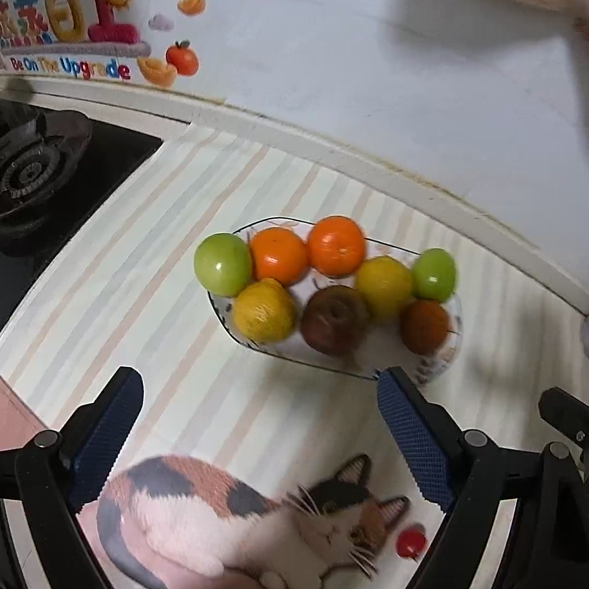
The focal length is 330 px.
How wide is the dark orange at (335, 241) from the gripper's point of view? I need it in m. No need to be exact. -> Around 0.06 m.
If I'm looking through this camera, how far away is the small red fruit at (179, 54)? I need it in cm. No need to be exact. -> Around 40 cm.
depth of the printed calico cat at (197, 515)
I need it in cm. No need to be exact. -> Around 24 cm.
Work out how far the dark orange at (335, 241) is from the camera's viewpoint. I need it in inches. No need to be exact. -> Around 12 in.
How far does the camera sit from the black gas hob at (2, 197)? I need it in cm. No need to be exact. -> Around 38 cm.
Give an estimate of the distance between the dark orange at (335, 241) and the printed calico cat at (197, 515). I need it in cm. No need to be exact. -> Around 30 cm.
